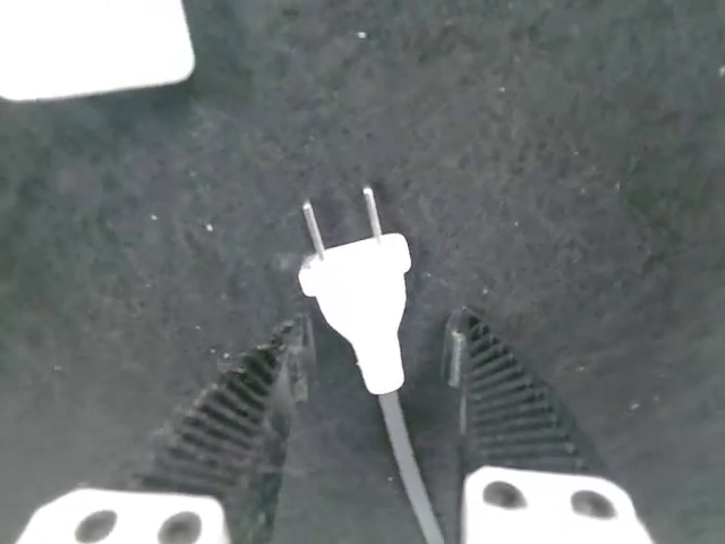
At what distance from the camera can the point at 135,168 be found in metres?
0.11

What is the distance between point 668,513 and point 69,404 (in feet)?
0.58

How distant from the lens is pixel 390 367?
0.402ft

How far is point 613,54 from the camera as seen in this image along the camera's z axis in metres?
0.10

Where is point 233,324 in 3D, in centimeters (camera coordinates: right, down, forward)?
(-3.0, 1.4, 12.4)

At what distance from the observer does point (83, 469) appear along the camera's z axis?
13.9cm

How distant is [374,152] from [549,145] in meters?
0.04

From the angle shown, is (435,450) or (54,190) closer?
(54,190)

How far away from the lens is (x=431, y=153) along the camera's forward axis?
0.362 ft

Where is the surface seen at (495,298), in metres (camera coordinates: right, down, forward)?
(0.034, 0.008, 0.125)

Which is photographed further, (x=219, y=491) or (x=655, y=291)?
(x=655, y=291)

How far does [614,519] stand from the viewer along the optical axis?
0.07 m

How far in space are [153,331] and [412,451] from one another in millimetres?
76

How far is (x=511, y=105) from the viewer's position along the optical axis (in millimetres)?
107

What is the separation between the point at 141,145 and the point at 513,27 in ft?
0.26

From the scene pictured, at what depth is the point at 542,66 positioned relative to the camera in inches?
4.12

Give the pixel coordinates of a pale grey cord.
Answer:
[404, 459]

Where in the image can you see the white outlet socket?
[92,39]

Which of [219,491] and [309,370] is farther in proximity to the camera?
[309,370]
